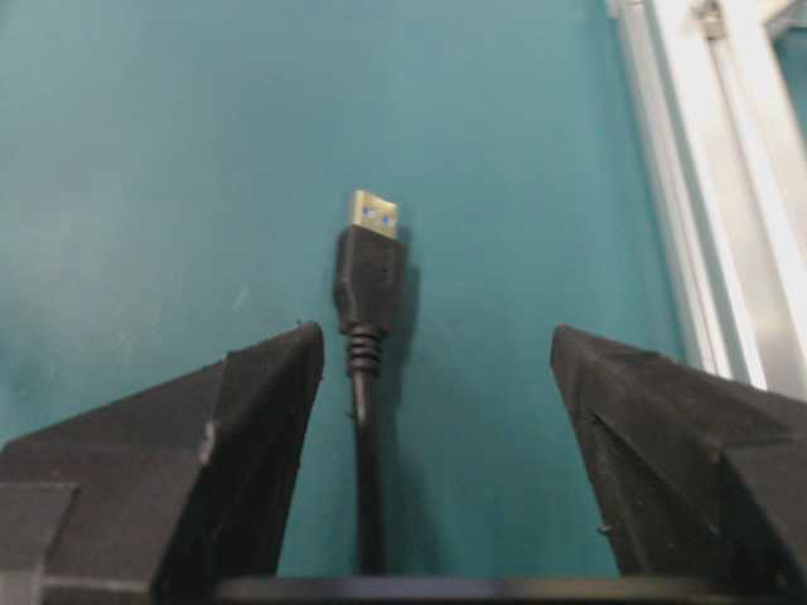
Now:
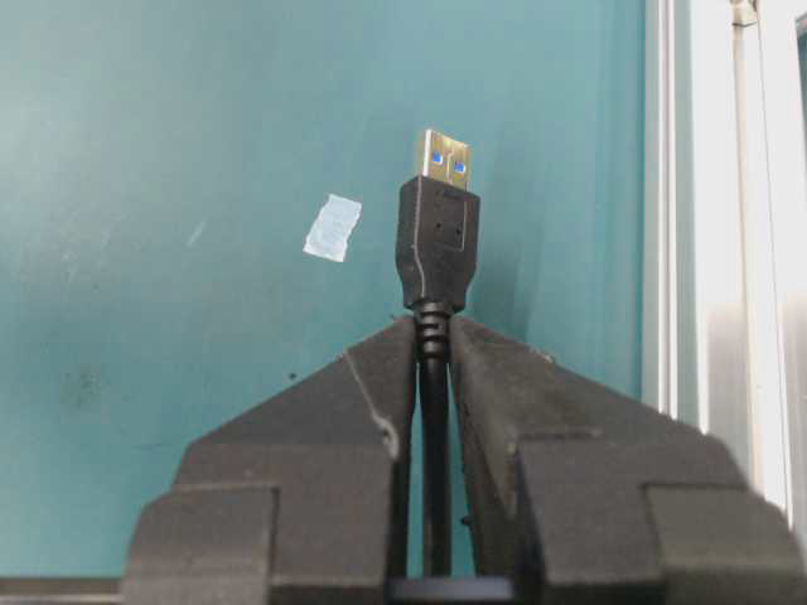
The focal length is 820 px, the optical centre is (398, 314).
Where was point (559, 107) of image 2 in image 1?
[565, 140]
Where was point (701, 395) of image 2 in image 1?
[753, 363]
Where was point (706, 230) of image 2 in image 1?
[725, 215]
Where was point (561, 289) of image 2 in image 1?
[598, 297]
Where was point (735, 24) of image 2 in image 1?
[709, 38]
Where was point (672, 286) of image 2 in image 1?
[704, 274]
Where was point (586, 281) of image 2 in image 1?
[621, 287]
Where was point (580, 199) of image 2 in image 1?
[600, 215]
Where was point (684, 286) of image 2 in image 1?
[715, 271]
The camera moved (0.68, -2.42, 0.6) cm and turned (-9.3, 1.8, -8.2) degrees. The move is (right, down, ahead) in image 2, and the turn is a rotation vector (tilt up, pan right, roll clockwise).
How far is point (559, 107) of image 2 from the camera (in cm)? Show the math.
Same point in image 1: (565, 140)
Lens distortion: small
With the camera's turn undone = (565, 140) rotated by (9.3, -1.8, 8.2) degrees = (579, 22)
Shift in y = 22 - 107 = -85 px
Pixels from centre = 22 - 314 = -292 px
Depth = (focal length * move down - pixels from centre * move ahead) / shift = (820 * (-2.42) - (-292) * 0.6) / (-85) = (-1984.4 - (-175.2)) / (-85) = -1809.2 / (-85) = 21.3 cm
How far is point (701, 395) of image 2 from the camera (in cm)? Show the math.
Same point in image 1: (753, 363)
Lens distortion: small
With the camera's turn undone = (753, 363) rotated by (9.3, -1.8, 8.2) degrees = (721, 278)
Shift in y = 278 - 395 = -117 px
Pixels from centre = 278 - 314 = -36 px
Depth = (focal length * move down - pixels from centre * move ahead) / shift = (820 * (-2.42) - (-36) * 0.6) / (-117) = (-1984.4 - (-21.6)) / (-117) = -1962.8 / (-117) = 16.8 cm
